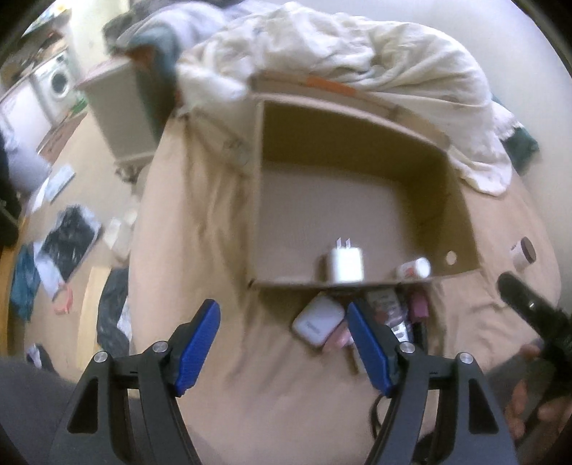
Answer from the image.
z offset the spot at (231,194) from the spot at (413,310): 0.060 m
the spot at (434,81) observed depth: 0.349 m
sensor-to-spot at (263,262) distance: 0.252 m
Euclidean distance the spot at (263,262) to the spot at (413,310): 0.205 m
the spot at (103,275) distance from lens: 0.522 m
the spot at (193,73) depth from viewpoint: 0.264 m
